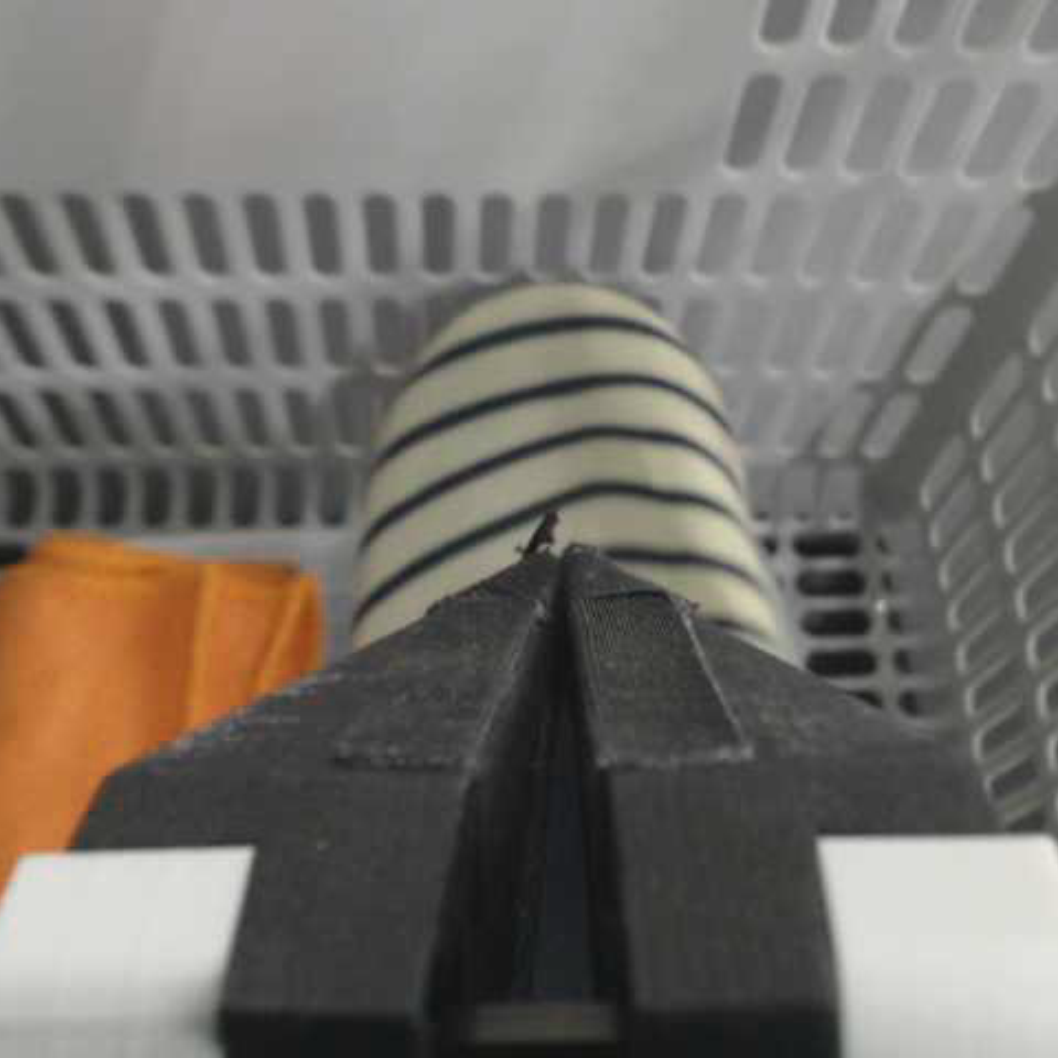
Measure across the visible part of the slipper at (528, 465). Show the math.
Physical size ≈ 9.8 cm
Endpoints: (372, 460), (744, 473)
Size in the image = √((744 − 372)² + (473 − 460)²) = 372 px
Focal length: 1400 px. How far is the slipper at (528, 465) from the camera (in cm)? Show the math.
Distance = focal length × physical size ÷ size in the image = 1400 × 9.8 ÷ 372 = 36.9 cm
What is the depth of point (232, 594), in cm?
34.1
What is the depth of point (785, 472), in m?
0.478
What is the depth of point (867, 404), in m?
0.458
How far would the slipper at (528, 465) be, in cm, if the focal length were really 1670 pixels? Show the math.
Distance = focal length × physical size ÷ size in the image = 1670 × 9.8 ÷ 372 = 44.0 cm
